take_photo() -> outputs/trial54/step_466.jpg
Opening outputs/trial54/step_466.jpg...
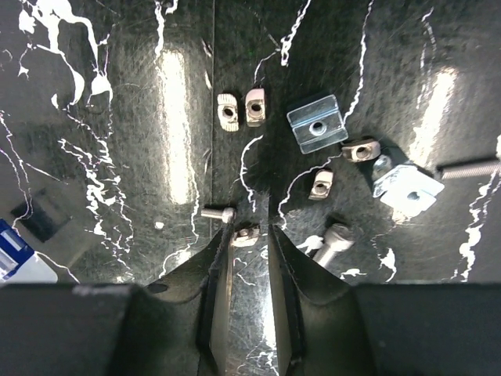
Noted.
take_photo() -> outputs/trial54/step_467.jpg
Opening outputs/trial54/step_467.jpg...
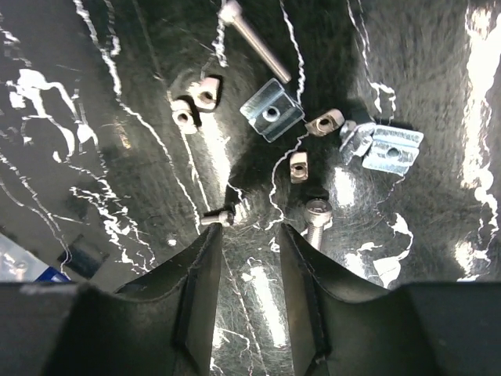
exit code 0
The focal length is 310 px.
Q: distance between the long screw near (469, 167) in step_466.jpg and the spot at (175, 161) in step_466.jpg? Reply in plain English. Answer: roughly 13.2 centimeters
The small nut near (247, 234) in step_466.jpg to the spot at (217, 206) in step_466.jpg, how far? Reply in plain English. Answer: approx 2.1 centimeters
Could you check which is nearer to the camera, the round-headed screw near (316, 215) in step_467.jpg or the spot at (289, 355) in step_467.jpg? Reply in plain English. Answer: It looks like the round-headed screw near (316, 215) in step_467.jpg is nearer.
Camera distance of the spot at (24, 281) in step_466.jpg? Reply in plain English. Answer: I'd say 19.8 centimeters.
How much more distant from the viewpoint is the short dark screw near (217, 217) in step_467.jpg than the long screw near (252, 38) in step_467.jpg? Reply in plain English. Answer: Looks like 4.5 centimeters.
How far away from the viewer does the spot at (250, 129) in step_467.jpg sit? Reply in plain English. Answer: Its depth is about 13.8 centimeters.
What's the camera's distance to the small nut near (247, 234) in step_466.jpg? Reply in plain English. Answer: 15.9 centimeters, roughly.
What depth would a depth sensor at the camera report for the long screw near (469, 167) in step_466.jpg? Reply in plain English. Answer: That's 13.2 centimeters.
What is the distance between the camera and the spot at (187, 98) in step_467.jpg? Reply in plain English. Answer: Approximately 13.4 centimeters.
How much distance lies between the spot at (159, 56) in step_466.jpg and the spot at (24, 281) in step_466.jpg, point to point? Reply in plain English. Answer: My estimate is 17.6 centimeters.
